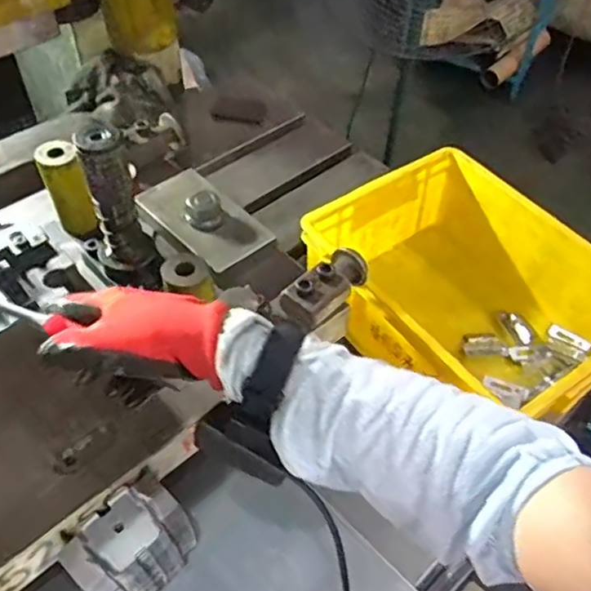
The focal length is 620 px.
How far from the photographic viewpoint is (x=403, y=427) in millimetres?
366

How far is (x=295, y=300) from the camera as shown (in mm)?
600

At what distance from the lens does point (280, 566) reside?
1.948 feet

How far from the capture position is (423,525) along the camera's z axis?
15.10 inches

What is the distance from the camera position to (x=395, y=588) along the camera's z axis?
0.581 meters

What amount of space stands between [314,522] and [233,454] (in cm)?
24.3

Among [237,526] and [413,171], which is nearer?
[237,526]

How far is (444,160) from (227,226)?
32.6 cm

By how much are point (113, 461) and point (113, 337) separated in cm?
17.4

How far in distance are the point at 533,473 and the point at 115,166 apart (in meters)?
0.405

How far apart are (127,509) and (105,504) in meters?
0.018

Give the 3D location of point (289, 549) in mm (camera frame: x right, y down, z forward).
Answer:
(-6, 250, 603)

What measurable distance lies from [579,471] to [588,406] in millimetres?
576

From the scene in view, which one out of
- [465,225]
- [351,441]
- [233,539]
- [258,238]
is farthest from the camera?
[465,225]

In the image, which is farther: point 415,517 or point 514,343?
point 514,343

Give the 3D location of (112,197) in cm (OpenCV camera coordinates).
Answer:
(-16.1, -8.6, 55.7)

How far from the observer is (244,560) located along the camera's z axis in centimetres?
59.4

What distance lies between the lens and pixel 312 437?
1.275 ft

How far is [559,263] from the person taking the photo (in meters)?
0.762

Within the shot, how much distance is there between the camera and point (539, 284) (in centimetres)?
80.8

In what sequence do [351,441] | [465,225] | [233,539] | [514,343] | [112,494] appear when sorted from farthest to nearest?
[465,225] > [514,343] > [233,539] > [112,494] > [351,441]

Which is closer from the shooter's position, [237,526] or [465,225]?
[237,526]

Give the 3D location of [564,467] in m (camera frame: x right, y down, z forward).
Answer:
(0.150, 0.096, 0.334)
